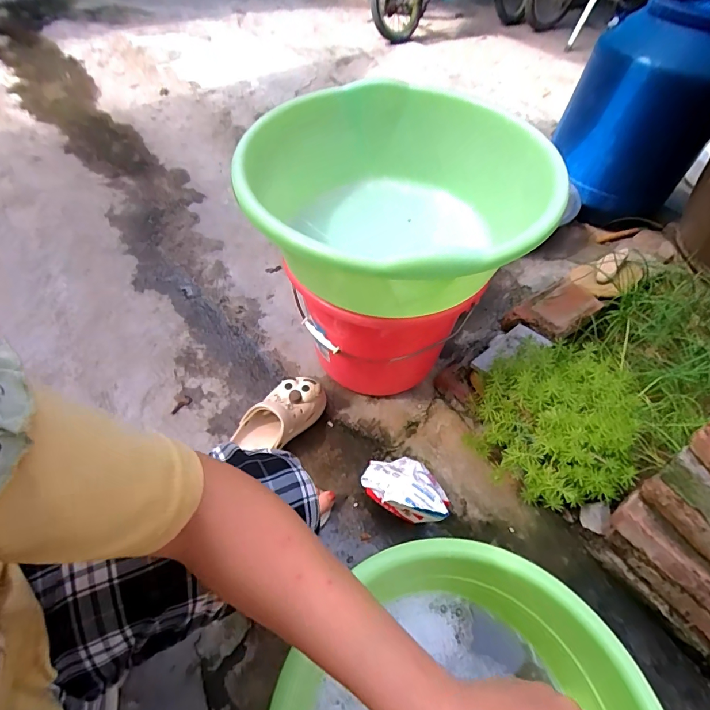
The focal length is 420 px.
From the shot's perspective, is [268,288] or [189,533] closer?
[189,533]

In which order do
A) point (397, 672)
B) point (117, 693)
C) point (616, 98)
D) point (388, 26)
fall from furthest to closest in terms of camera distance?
point (388, 26) > point (616, 98) > point (117, 693) > point (397, 672)

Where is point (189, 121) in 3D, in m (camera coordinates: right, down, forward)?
(-0.661, -0.926, 1.650)

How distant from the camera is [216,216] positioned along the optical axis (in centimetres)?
138.6

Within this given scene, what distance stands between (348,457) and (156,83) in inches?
88.41

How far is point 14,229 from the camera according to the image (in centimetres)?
134.6

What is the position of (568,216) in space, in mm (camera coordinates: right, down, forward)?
(565, -366, 1127)

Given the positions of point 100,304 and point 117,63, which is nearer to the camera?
point 100,304

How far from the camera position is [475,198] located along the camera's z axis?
780mm

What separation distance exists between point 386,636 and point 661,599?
0.690 metres

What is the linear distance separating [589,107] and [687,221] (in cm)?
39.4

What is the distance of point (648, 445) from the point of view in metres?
0.885

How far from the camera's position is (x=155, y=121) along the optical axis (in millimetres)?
1856

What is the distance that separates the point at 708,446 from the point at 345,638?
1.931 feet

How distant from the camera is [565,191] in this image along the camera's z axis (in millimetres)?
551

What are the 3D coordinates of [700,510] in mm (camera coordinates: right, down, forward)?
(491, 221, 609)

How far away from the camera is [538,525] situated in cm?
80.3

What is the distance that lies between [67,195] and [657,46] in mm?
1817

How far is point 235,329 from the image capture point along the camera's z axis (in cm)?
106.0

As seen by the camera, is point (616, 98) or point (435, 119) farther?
point (616, 98)

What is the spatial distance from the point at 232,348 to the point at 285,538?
81.0 centimetres

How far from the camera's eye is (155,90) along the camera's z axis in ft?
6.676

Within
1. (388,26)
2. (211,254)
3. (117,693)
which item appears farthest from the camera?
(388,26)
